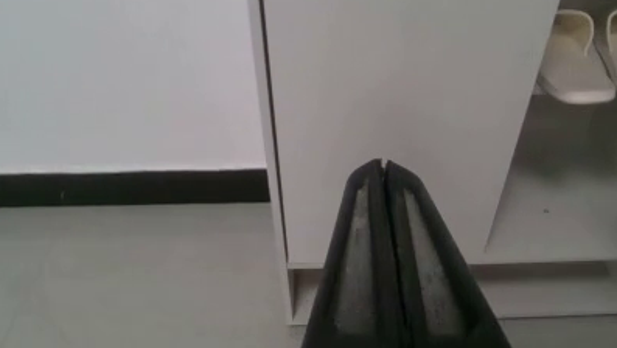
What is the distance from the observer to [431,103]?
540mm

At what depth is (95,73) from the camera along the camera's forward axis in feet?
2.83

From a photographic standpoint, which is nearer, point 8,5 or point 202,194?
point 8,5

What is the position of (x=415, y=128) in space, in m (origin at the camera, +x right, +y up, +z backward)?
(0.120, 0.050, -0.561)

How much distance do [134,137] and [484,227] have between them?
0.63 meters

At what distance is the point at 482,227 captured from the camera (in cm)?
66.9

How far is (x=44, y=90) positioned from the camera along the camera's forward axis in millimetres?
884

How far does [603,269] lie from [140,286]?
0.81 metres

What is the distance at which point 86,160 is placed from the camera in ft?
3.20

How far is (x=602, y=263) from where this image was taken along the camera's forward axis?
0.86 meters

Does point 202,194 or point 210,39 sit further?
point 202,194

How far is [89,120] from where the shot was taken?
92.1cm

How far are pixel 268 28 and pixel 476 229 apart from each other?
1.272 feet

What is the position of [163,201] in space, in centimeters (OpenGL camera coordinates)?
(-28.5, -5.5, -102.4)

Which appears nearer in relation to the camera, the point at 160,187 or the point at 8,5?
the point at 8,5

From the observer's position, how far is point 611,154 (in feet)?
2.79

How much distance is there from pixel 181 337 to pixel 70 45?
0.50m

